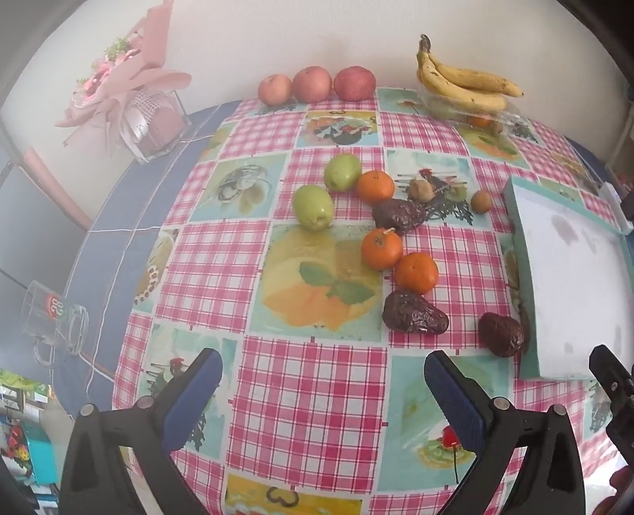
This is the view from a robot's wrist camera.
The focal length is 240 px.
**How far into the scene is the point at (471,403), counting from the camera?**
60 mm

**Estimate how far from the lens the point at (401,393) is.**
164 mm

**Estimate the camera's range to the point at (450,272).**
201 mm

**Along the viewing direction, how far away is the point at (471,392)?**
64 mm

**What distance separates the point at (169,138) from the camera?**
363 mm

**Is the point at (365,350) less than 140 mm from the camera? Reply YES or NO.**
NO

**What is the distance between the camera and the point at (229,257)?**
238 mm

